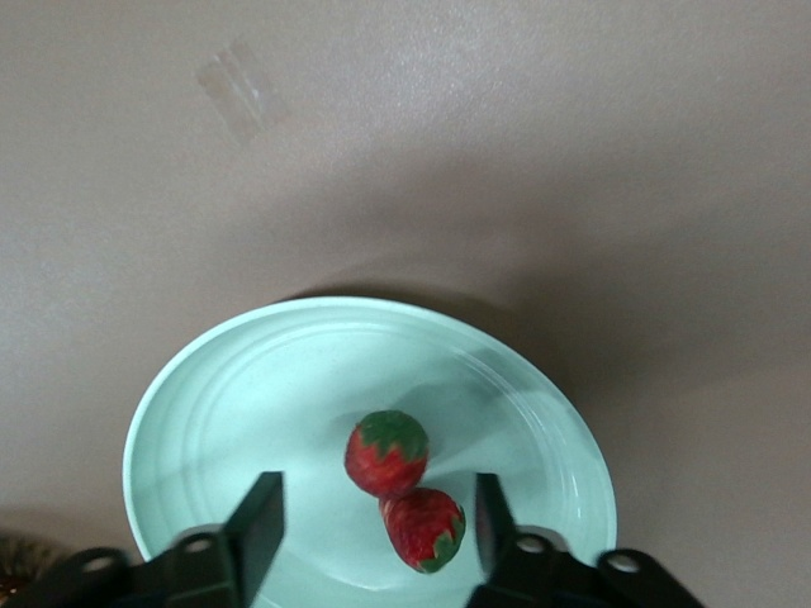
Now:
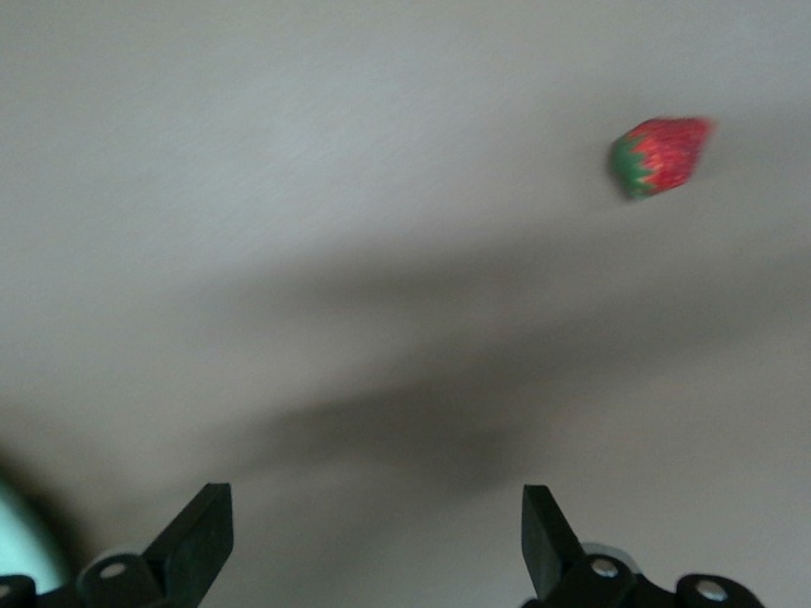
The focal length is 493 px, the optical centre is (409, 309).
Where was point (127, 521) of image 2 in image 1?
[629, 408]
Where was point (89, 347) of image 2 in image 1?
[601, 187]
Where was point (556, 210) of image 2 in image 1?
out of view
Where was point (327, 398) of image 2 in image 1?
out of view
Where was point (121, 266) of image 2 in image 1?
[654, 62]
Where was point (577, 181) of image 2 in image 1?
out of view
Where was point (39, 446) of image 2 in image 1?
[532, 323]
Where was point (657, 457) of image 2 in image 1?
out of view
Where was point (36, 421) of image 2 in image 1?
[529, 291]
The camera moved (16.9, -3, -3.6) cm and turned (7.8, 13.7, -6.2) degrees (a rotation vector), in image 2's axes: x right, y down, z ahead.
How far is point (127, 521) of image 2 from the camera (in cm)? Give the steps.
Same point in image 1: (629, 408)
Lens distortion: small
Without the rotation = (629, 408) rotated by (-7.8, -13.7, 6.2) degrees = (490, 487)
Parallax in x = 490 - 127 = 363 px
Pixels from centre = 490 - 409 = 81 px
Depth = (focal length × move right - pixels from centre × move ahead) / parallax = (493 × 16.9 - 81 × (-3.6)) / 363 = (8331.7 - (-291.6)) / 363 = 8623.3 / 363 = 23.8 cm
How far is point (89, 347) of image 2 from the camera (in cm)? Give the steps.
Same point in image 1: (601, 187)
Lens distortion: small
Without the rotation = (601, 187) rotated by (-7.8, -13.7, 6.2) degrees = (480, 275)
Parallax in x = 480 - 89 = 391 px
Pixels from centre = 480 - 409 = 71 px
Depth = (focal length × move right - pixels from centre × move ahead) / parallax = (493 × 16.9 - 71 × (-3.6)) / 391 = (8331.7 - (-255.6)) / 391 = 8587.3 / 391 = 22.0 cm
